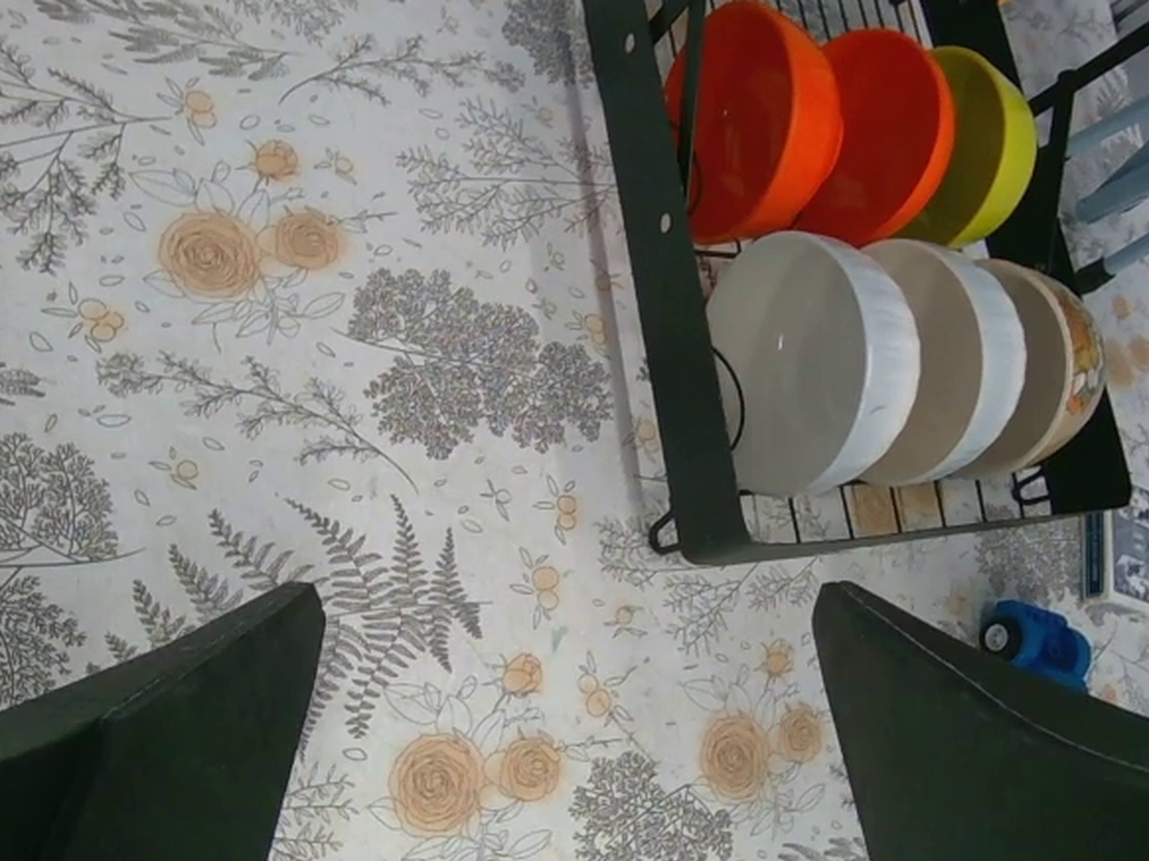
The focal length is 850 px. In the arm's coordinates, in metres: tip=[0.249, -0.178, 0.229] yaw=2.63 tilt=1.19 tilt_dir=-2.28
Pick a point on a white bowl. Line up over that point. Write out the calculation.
White bowl: at (810, 314)
Spot straight below the gripper: (331, 660)
Gap right in the image ≈ 0.176 m
Gap up in the image ≈ 0.150 m
Image right, in the arm's axes = (cos(yaw), sin(yaw)) = (cos(2.63), sin(2.63)) = (-0.872, 0.490)
Image up, in the arm's axes = (-sin(yaw), cos(yaw)) = (-0.490, -0.872)
Move = gap right · image right + gap up · image up = 0.176 · (-0.872, 0.490) + 0.150 · (-0.490, -0.872) = (-0.227, -0.045) m
Target = tip + move = (0.249, -0.178) + (-0.227, -0.045) = (0.022, -0.223) m
Distance to move = √((-0.227)² + (-0.045)²) = 0.231 m
Lined up before the move (within 0.02 m)? 0.231 ≥ 0.02, so no
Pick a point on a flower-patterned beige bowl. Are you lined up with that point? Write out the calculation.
Flower-patterned beige bowl: at (1059, 334)
Spot straight below the gripper: (331, 660)
Gap right in the image ≈ 0.298 m
Gap up in the image ≈ 0.154 m
Image right, in the arm's axes = (cos(yaw), sin(yaw)) = (cos(2.63), sin(2.63)) = (-0.872, 0.490)
Image up, in the arm's axes = (-sin(yaw), cos(yaw)) = (-0.490, -0.872)
Move = gap right · image right + gap up · image up = 0.298 · (-0.872, 0.490) + 0.154 · (-0.490, -0.872) = (-0.335, 0.012) m
Target = tip + move = (0.249, -0.178) + (-0.335, 0.012) = (-0.086, -0.166) m
Distance to move = √((-0.335)² + 0.012²) = 0.335 m
Lined up (within 0.02 m)? 0.335 ≥ 0.02, so no
